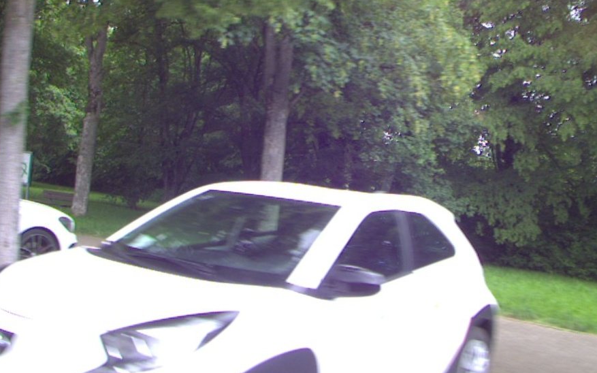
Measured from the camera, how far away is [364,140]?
19.0m

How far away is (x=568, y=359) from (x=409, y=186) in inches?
606

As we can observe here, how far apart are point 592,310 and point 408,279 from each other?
7399 mm

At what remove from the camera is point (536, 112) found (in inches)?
896

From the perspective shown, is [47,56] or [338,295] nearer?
[338,295]

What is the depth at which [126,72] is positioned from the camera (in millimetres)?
29315

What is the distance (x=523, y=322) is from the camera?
28.2ft

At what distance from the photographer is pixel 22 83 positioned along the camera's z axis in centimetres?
570

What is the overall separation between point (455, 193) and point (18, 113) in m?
20.7

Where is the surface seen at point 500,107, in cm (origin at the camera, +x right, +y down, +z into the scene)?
(692, -259, 2280)

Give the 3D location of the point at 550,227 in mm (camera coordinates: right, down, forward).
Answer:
(9471, 1508, 24901)

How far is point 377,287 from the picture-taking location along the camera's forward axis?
316cm

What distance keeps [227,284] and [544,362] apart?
4441 mm

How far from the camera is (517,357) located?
21.3ft

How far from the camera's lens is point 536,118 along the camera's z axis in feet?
84.1

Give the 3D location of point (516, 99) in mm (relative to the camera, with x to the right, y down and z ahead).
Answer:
(8970, -3436, 27445)

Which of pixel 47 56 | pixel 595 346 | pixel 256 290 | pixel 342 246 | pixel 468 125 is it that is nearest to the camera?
pixel 256 290

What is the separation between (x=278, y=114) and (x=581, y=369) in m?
8.76

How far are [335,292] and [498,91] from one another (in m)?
21.1

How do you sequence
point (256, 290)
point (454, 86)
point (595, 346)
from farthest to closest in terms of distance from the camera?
point (454, 86) → point (595, 346) → point (256, 290)

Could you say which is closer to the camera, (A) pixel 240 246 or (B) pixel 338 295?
(B) pixel 338 295

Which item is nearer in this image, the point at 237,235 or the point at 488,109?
the point at 237,235

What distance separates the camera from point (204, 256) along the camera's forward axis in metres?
4.59
